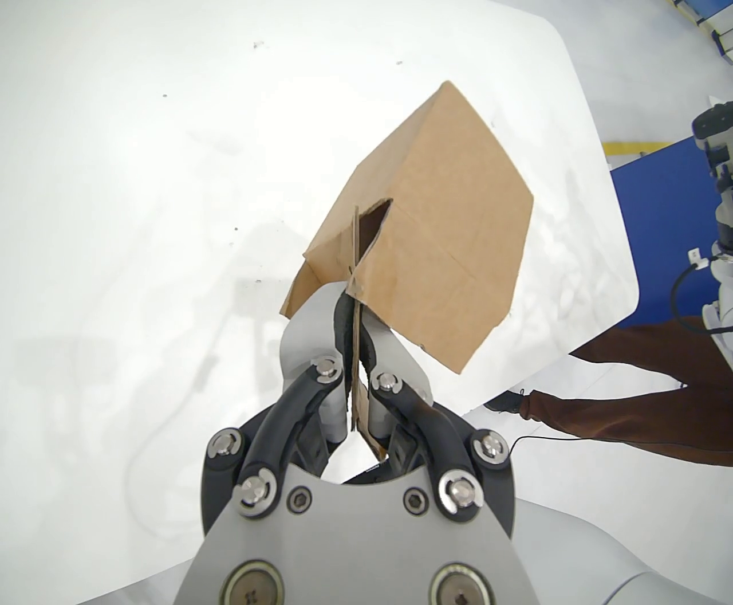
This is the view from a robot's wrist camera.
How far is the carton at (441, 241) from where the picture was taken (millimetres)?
Roughly 103 mm.

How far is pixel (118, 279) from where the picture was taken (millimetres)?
Roughly 217 mm.

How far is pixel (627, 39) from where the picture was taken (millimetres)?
Roughly 2105 mm.

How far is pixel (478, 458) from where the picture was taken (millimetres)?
Roughly 68 mm.

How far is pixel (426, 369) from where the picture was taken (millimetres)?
Roughly 318 mm.

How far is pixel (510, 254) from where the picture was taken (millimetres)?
Roughly 122 mm.

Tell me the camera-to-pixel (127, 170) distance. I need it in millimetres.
224 mm.

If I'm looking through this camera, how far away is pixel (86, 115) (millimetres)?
213 mm from the camera.

